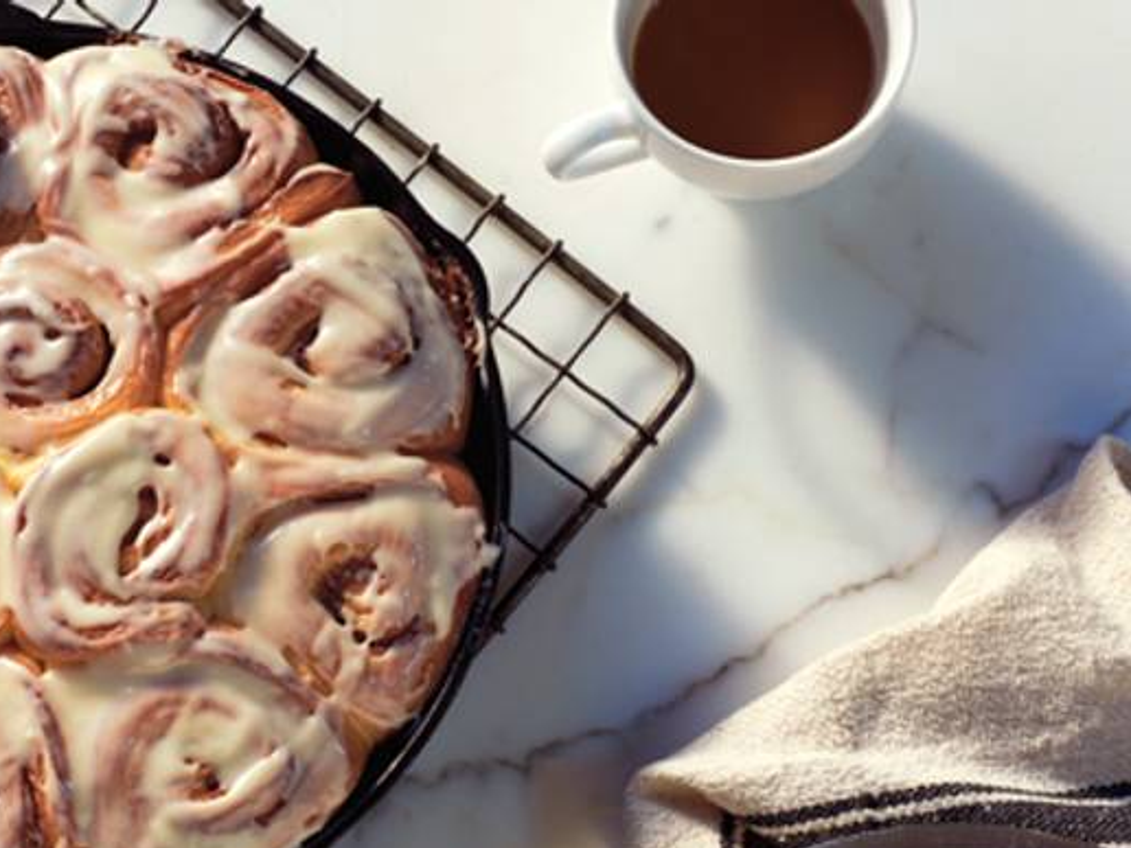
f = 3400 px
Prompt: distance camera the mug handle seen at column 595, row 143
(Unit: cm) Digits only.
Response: 107

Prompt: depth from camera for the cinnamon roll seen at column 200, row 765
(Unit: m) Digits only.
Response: 0.98

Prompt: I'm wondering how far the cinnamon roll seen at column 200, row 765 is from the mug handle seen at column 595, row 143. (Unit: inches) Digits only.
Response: 10

